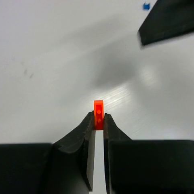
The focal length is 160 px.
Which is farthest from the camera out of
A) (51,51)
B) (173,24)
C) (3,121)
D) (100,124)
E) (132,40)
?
(132,40)

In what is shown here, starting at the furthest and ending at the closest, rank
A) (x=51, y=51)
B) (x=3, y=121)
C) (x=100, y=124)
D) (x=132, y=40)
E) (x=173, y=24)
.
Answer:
(x=132, y=40) > (x=51, y=51) > (x=3, y=121) > (x=173, y=24) > (x=100, y=124)

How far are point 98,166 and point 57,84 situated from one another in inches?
8.63

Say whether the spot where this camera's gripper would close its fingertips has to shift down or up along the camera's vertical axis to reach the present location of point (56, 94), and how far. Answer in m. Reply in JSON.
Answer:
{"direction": "up", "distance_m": 0.024}

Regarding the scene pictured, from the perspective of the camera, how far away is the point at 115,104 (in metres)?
0.399

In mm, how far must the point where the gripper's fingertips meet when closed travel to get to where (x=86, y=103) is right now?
245

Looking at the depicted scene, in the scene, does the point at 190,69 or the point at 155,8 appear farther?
the point at 190,69

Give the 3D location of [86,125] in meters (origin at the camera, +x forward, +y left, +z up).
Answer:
(0.111, 0.007, -0.020)

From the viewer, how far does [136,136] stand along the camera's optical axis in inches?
15.52

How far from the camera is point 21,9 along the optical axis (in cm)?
40.5

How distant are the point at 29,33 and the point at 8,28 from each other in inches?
1.97

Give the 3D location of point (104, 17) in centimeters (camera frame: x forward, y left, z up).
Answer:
(42.6, -2.2, 21.4)

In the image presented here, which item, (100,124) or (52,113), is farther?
(52,113)

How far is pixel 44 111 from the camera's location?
1.248 feet

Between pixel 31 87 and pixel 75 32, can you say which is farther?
pixel 75 32

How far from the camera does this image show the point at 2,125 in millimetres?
368

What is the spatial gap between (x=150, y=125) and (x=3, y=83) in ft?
1.215

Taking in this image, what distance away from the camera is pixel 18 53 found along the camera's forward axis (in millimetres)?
391

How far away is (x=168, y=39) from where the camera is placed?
23.5cm

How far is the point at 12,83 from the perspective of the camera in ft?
1.250

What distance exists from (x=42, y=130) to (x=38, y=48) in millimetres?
198

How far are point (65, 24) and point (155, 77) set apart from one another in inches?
10.80

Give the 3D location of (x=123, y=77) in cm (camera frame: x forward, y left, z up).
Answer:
(41.0, -6.9, 5.1)

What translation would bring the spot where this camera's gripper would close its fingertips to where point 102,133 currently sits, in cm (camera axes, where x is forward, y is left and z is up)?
(23.9, -1.0, -7.0)

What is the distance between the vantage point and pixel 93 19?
0.422 meters

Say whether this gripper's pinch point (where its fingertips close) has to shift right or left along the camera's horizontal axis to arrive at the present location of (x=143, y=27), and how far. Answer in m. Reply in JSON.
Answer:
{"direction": "right", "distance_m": 0.050}

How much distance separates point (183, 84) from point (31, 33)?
42.2 cm
